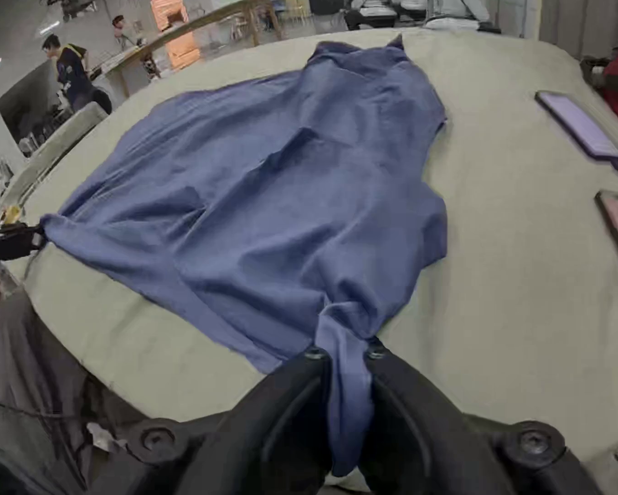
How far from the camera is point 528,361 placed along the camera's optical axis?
0.096 metres

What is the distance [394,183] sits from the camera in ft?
0.612

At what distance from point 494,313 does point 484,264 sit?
33 mm

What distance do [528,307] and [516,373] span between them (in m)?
0.041

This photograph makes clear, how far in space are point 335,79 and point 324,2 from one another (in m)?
8.229

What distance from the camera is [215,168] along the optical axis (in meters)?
0.263

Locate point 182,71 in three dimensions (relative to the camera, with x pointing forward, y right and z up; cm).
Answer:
(100.7, -66.9, 84.6)

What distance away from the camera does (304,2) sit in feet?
16.165

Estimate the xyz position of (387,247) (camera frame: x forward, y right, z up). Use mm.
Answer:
(157, 49, 0)

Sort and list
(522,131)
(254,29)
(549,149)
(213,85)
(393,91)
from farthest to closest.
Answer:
(254,29) → (213,85) → (393,91) → (522,131) → (549,149)

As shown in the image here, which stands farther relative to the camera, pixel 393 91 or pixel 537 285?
pixel 393 91

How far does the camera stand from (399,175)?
0.631 feet

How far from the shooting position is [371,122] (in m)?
0.242

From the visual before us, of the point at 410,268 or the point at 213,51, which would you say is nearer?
the point at 410,268

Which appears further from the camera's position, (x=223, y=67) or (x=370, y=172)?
(x=223, y=67)

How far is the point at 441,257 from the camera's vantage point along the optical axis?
0.484 feet

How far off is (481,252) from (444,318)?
5.3 cm

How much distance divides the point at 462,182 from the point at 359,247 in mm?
107

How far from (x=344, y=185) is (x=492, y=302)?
0.140 meters

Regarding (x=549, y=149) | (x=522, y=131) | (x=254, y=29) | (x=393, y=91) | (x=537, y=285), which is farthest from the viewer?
(x=254, y=29)

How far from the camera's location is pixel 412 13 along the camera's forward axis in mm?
2793

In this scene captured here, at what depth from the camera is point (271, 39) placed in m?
4.091

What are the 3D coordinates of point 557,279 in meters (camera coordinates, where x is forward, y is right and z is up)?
(0.113, 0.157, -0.025)
